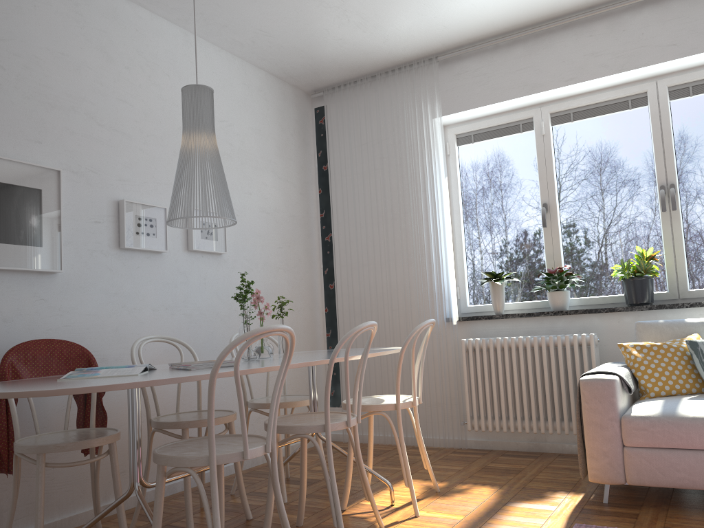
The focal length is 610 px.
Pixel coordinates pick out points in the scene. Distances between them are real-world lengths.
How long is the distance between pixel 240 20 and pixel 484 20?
5.33 ft

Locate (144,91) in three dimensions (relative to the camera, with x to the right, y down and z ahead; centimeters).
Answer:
(-125, -110, 365)

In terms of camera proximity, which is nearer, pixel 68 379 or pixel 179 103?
pixel 68 379

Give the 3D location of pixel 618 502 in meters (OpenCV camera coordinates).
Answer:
(1.26, 1.08, 2.89)

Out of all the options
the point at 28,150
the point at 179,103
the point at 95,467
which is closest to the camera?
the point at 95,467

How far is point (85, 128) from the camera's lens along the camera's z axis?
3279 millimetres

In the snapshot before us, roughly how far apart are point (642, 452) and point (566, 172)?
7.27ft

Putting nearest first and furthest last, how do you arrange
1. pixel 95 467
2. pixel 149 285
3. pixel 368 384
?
pixel 95 467, pixel 149 285, pixel 368 384

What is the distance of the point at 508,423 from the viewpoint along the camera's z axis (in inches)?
159

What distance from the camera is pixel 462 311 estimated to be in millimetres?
4662

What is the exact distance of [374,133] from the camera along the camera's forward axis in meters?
4.78

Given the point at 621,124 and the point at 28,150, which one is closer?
the point at 28,150

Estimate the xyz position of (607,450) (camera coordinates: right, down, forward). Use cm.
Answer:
(119, 82, 284)

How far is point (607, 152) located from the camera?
4213 millimetres

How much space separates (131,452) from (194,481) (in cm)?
158

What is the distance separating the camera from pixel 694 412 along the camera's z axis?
2.70 metres

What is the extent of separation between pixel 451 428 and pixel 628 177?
213 cm

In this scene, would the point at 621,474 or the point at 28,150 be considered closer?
the point at 621,474

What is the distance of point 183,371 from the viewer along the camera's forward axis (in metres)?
2.20

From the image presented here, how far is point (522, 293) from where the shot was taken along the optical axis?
447cm

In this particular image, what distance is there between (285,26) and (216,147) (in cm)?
182

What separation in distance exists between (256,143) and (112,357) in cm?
198

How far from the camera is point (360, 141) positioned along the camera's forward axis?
15.9 feet
